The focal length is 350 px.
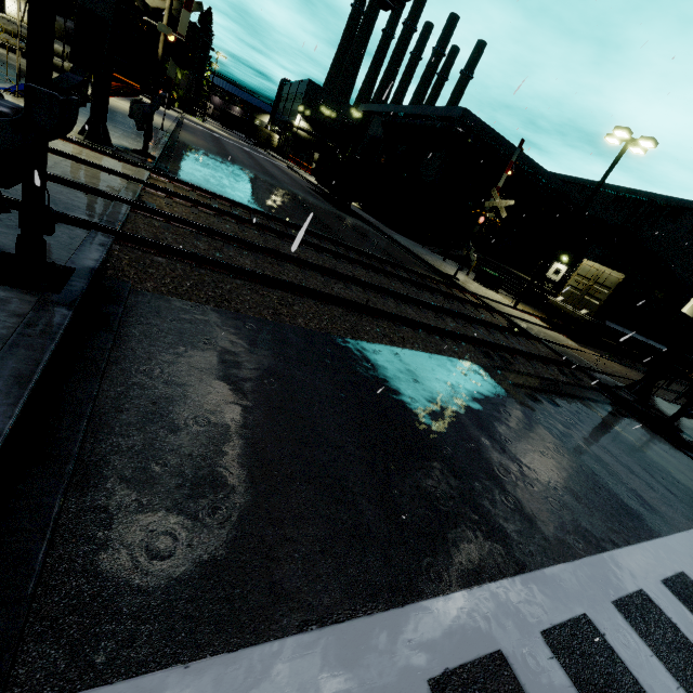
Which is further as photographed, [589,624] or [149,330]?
[149,330]

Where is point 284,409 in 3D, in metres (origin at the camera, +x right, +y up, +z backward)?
(-0.77, -0.78, -4.27)

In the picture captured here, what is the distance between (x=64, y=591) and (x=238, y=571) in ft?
3.34

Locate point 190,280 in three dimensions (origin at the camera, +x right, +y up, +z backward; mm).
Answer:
(-2658, 1113, -5887)

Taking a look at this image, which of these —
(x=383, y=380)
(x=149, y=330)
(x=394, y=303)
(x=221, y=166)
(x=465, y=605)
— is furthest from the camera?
(x=221, y=166)

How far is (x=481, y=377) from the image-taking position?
8430 millimetres

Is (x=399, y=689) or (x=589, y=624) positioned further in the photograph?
(x=589, y=624)

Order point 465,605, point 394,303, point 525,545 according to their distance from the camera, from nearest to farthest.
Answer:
1. point 465,605
2. point 525,545
3. point 394,303

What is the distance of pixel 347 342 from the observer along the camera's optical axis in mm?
6797

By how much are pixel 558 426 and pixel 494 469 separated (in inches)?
146

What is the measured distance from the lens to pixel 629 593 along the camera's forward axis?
4090 millimetres

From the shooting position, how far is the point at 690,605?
14.4ft

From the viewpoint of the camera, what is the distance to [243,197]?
15414 millimetres

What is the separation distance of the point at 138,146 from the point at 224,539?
52.8 feet

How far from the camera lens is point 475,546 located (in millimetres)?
3703

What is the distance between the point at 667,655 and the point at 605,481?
10.9 ft

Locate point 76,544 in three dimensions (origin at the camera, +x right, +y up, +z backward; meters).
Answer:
(-1.76, -1.28, -2.25)

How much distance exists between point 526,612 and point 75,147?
1362 centimetres

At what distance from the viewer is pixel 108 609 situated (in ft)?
6.73

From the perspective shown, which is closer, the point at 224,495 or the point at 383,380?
the point at 224,495

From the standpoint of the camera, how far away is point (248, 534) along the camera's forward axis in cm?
278

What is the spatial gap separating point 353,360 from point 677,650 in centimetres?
519

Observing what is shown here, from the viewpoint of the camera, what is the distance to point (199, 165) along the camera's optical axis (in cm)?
1808
